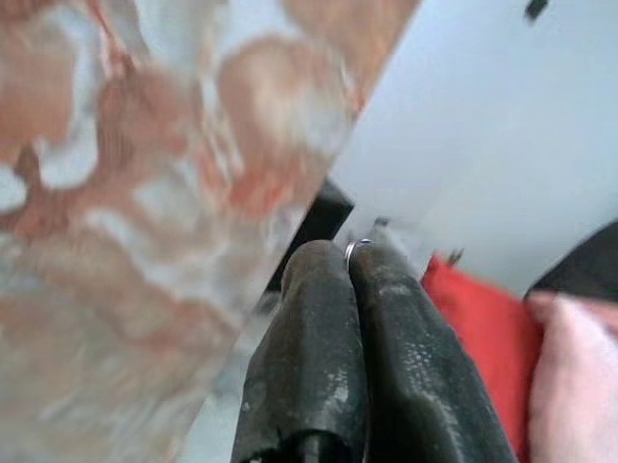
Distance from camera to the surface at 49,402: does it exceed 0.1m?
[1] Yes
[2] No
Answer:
[1]
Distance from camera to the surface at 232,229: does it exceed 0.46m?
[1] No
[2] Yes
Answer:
[1]
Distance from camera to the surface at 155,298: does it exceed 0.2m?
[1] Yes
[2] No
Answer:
[1]
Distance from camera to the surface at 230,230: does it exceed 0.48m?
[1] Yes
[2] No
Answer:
[2]
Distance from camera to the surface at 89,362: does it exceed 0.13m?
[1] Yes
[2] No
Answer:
[1]
